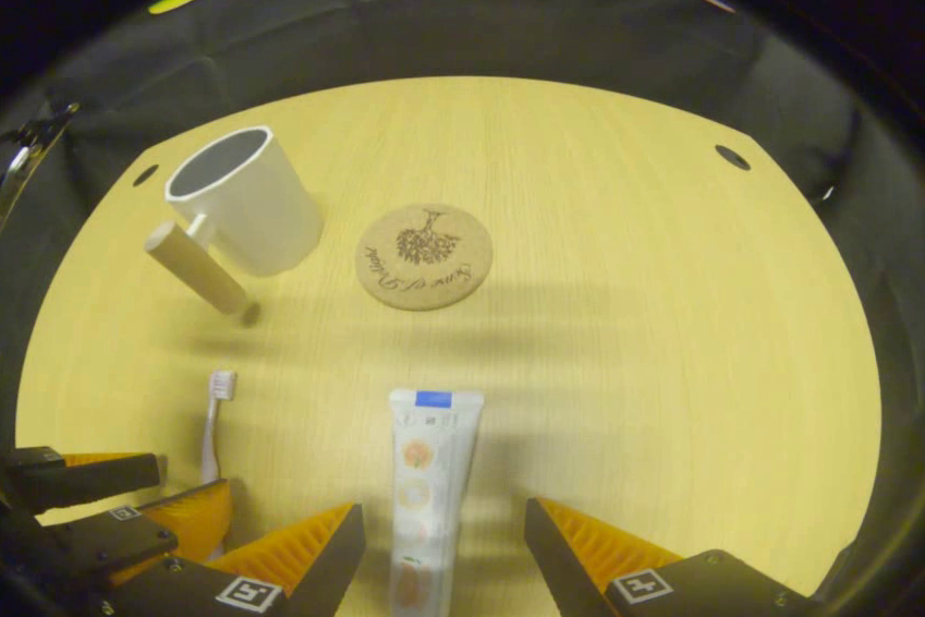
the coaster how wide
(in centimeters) 9.0 centimetres
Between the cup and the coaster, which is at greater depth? the coaster
